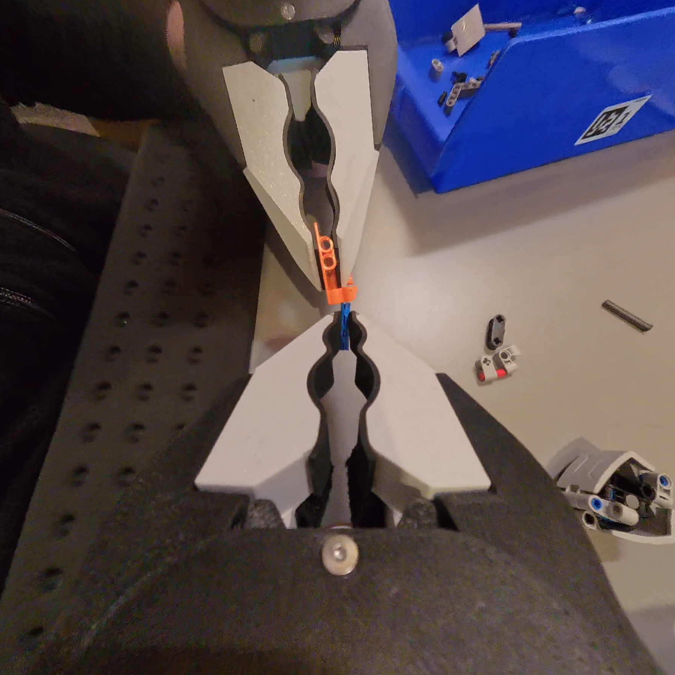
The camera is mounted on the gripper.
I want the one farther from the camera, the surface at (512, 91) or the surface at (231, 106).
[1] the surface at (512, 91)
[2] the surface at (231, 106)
1
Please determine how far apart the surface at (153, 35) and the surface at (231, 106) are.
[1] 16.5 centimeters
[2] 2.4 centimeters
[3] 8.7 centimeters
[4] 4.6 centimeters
1
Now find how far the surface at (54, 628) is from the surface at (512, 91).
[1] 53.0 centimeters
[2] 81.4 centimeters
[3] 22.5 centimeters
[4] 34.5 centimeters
4
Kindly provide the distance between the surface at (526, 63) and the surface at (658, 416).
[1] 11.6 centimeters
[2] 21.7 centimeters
2
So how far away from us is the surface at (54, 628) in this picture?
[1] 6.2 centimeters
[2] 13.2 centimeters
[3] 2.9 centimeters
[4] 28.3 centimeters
2
